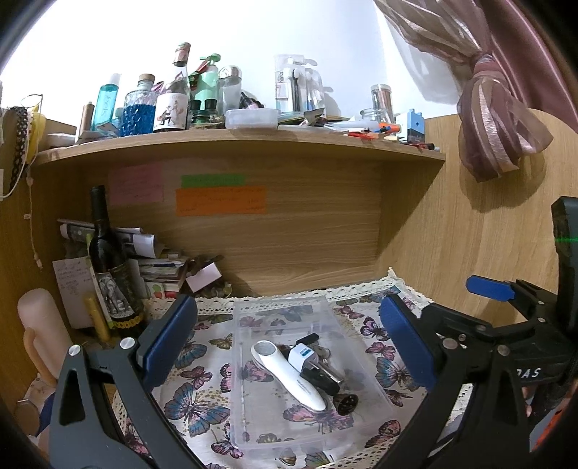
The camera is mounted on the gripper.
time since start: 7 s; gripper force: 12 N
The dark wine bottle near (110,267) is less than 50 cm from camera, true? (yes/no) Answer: Yes.
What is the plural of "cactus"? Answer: The plural of "cactus" is "cacti" or "cactuses".
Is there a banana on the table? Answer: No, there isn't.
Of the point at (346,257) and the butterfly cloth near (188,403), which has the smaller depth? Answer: The butterfly cloth near (188,403).
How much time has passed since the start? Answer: 7 s
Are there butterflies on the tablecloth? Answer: Yes, there are.
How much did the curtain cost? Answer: Can't tell from the photo.
